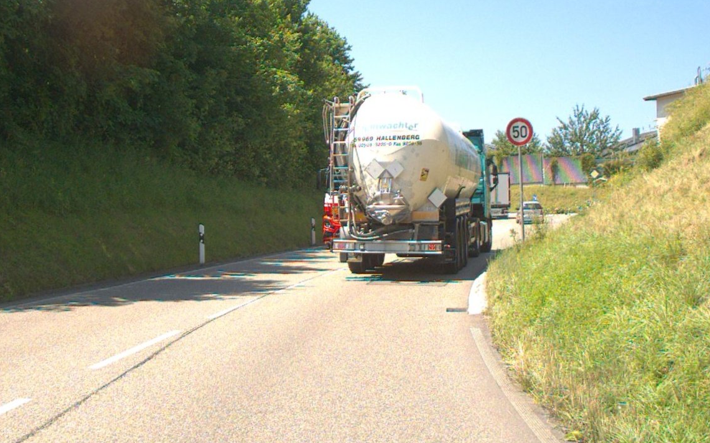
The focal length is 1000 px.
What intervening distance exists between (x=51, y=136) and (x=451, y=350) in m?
19.9

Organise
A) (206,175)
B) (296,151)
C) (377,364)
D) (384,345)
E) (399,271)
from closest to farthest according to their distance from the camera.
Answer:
(377,364) → (384,345) → (399,271) → (206,175) → (296,151)

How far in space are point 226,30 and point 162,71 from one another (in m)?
5.43

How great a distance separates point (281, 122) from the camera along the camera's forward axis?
4500 centimetres

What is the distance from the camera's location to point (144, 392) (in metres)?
8.33

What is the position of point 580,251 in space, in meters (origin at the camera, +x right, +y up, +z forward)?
(2.88, -0.37, 13.12)

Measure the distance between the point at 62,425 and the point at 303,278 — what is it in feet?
47.5

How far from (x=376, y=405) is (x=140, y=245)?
18.4 metres

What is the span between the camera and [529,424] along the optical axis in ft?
24.1

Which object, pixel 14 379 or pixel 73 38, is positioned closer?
pixel 14 379

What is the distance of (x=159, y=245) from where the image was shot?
26.6 metres

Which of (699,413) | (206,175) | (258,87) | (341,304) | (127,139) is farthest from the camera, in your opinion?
(258,87)

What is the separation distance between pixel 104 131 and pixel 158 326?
19.3 m

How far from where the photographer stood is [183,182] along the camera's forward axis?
32.7 m

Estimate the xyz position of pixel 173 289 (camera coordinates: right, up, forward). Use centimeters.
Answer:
(-342, -122, 1879)

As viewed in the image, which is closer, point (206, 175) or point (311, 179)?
point (206, 175)

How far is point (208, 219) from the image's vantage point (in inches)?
1286

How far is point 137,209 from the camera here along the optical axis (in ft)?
90.3

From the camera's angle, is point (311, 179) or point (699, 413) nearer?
point (699, 413)

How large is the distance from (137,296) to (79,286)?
11.7 ft

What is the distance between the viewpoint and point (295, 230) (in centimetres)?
4246

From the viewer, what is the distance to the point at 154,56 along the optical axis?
34552mm

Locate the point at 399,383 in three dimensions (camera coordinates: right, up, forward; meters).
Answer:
(0.38, -1.35, 8.86)
